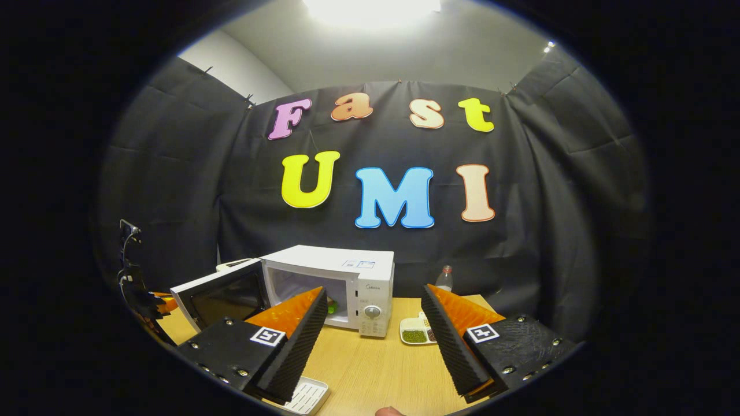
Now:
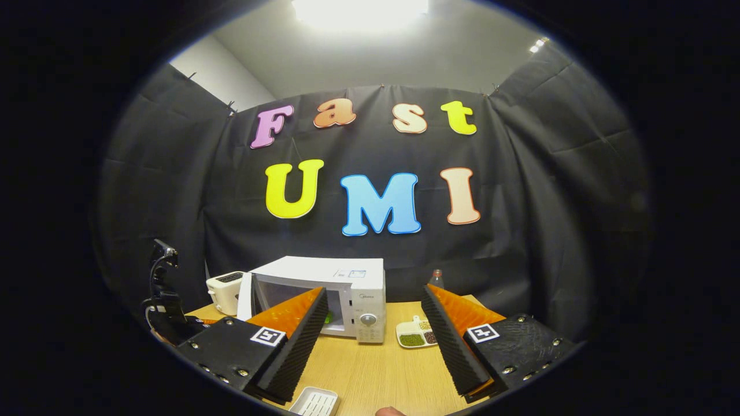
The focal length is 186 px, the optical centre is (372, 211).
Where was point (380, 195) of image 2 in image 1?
[395, 188]
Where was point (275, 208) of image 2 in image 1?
[290, 198]
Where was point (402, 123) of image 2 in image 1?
[419, 119]
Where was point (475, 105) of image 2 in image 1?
[493, 103]
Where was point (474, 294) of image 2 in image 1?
[482, 294]
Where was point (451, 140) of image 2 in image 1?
[468, 136]
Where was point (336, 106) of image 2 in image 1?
[354, 100]
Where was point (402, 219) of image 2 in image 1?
[415, 213]
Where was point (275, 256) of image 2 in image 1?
[287, 245]
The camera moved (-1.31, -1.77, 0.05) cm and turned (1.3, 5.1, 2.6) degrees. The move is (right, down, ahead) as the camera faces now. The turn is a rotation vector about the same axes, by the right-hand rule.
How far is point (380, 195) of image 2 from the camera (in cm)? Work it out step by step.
In image 1: (395, 188)
Lens distortion: small
Corrected for the turn = (395, 188) rotated by (-1.3, -5.1, -2.6) degrees = (377, 192)
Shift in x = 377 − 380 = -3 px, too small to triangulate
Estimated depth ≈ 84.2 cm
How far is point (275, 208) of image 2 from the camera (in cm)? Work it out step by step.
In image 1: (290, 198)
Lens distortion: too large to triangulate
Estimated depth ≈ 83.7 cm
